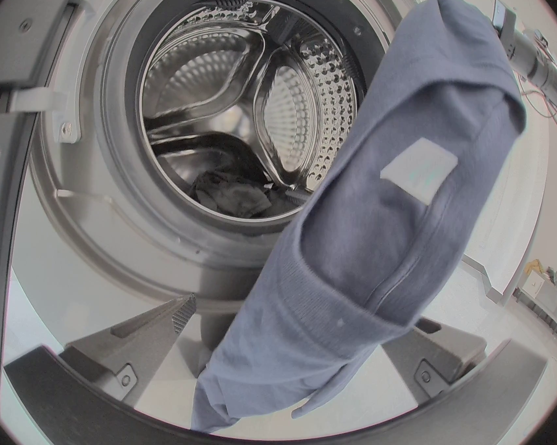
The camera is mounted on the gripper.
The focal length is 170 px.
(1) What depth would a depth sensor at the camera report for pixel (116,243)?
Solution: Approx. 10.0 cm.
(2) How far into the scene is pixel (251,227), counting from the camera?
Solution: Approx. 21.8 cm.
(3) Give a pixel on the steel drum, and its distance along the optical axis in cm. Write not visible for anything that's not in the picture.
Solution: (220,90), 29.4 cm
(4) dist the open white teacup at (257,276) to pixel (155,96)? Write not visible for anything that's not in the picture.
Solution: not visible
